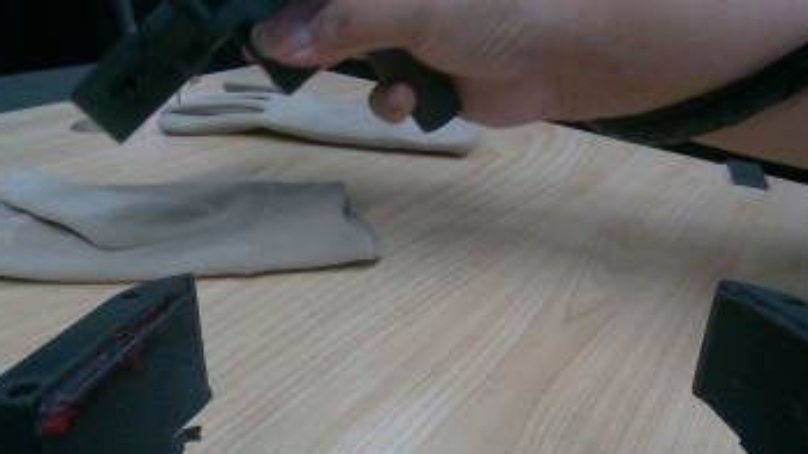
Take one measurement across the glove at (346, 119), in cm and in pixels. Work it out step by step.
Actual size ≈ 23.1 cm
Edge pixels: (178, 106), (475, 130)
Apparent size = √((475 − 178)² + (130 − 106)²) = 298 px
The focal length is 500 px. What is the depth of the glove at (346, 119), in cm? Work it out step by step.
Distance = focal length × actual size ÷ apparent size = 500 × 23.1 ÷ 298 = 38.8 cm
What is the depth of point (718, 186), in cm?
32.6
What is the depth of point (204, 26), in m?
0.17
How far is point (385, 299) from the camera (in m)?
0.22
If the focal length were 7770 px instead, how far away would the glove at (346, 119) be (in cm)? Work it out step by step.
Distance = focal length × actual size ÷ apparent size = 7770 × 23.1 ÷ 298 = 602.3 cm
